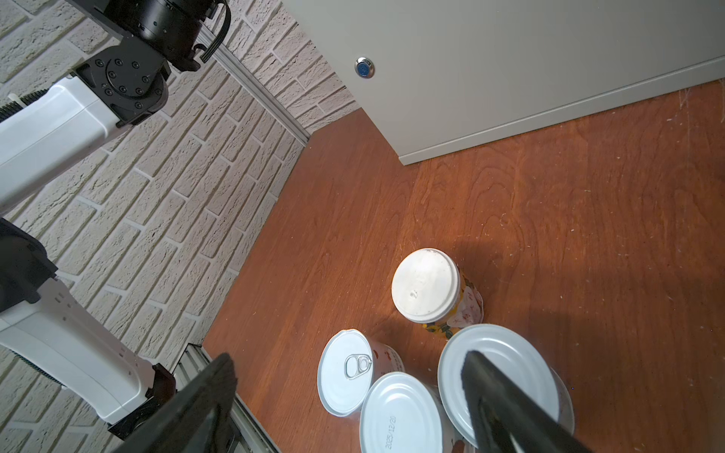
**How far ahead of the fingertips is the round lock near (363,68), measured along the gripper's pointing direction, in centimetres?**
31.9

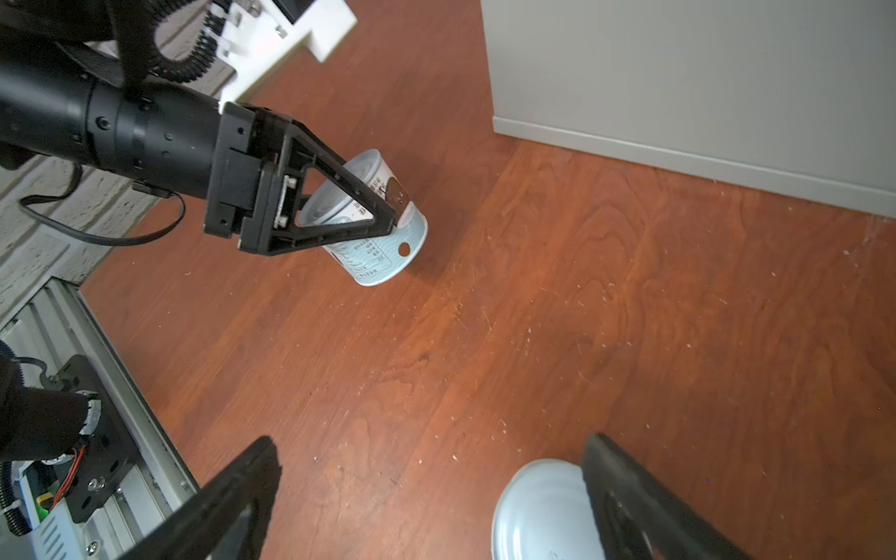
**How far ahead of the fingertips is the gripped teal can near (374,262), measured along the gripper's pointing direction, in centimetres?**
14.2

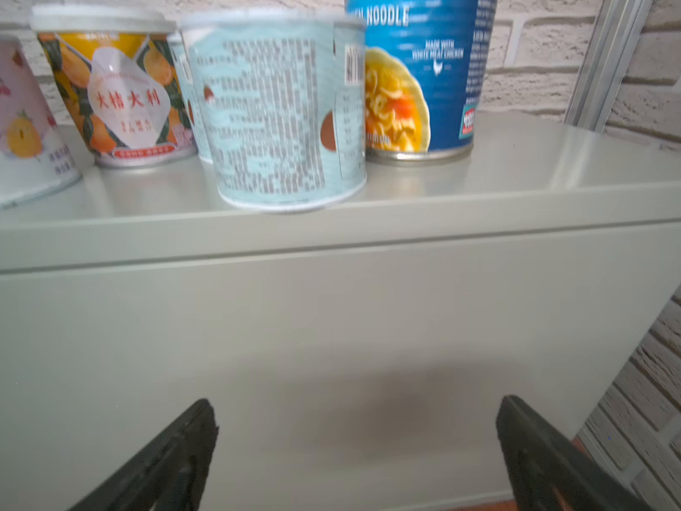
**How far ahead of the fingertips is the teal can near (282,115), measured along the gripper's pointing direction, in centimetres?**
5.4

